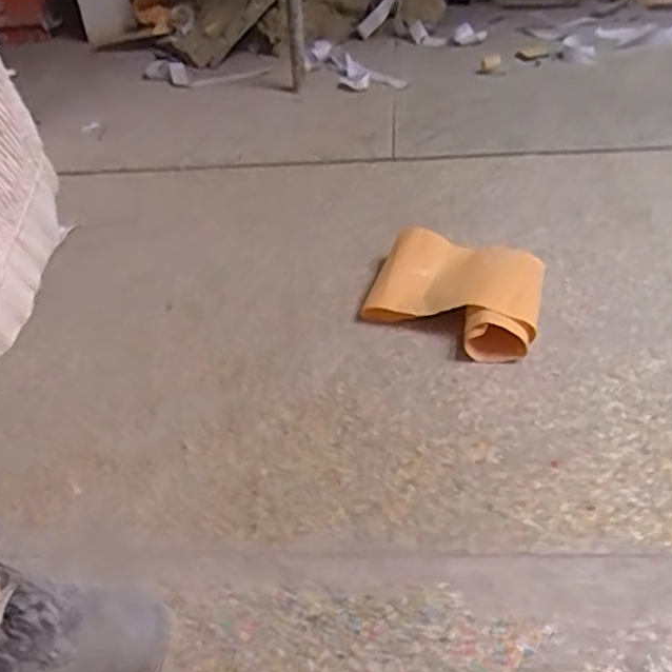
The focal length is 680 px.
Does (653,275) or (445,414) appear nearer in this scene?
(445,414)

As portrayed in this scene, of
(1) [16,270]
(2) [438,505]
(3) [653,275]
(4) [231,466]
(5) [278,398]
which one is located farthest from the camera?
(3) [653,275]

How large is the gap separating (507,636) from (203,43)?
2197 millimetres

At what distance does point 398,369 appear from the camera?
3.350ft

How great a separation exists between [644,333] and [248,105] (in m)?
1.381

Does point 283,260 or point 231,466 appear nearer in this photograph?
point 231,466

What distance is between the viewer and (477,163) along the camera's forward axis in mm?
1544

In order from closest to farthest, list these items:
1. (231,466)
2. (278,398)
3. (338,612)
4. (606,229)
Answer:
1. (338,612)
2. (231,466)
3. (278,398)
4. (606,229)

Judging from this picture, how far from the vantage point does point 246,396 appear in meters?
1.004

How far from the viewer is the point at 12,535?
82.8 cm

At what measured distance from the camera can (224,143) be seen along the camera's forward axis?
6.105 feet

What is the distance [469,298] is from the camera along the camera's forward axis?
1033 mm

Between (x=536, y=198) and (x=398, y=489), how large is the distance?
0.841 metres

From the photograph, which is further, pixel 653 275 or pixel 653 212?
pixel 653 212

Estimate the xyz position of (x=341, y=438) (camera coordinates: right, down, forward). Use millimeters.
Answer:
(9, 142, 918)

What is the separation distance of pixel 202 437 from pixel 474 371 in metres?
0.404

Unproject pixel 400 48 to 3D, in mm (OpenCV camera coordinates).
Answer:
(212, -900, 2302)

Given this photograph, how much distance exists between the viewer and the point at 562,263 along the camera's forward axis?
1.239 meters

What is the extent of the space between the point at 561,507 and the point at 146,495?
52.1cm

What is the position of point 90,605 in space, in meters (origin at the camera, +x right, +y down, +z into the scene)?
(-0.245, 0.270, 0.663)

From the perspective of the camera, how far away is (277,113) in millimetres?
1948

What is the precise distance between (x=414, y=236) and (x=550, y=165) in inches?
19.46

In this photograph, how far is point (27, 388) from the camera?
3.480 feet
